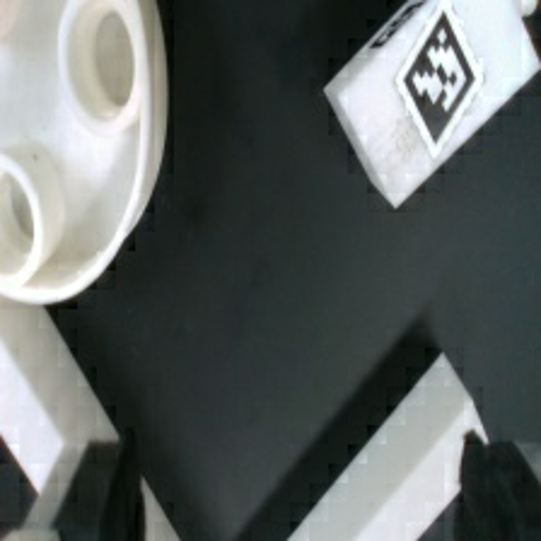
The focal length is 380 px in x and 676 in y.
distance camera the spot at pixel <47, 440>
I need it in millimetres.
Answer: 171 millimetres
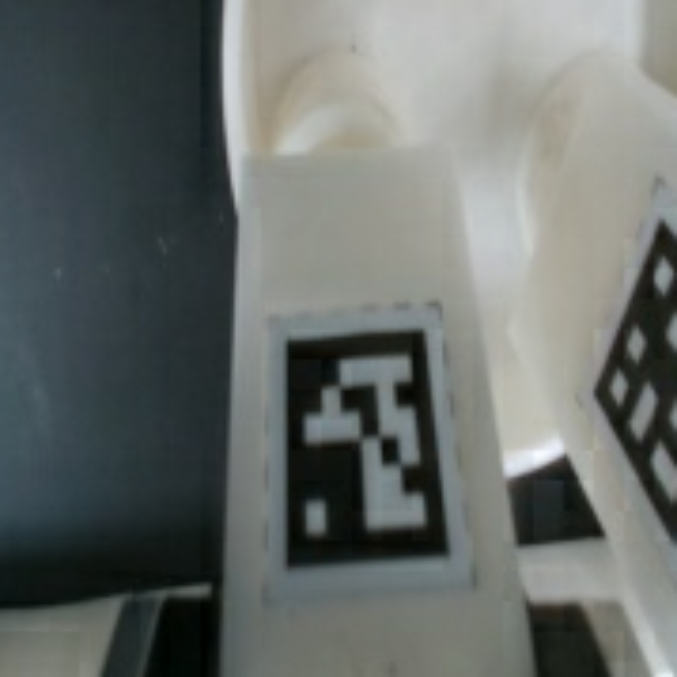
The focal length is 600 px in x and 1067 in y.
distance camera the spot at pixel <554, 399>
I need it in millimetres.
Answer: 117 millimetres
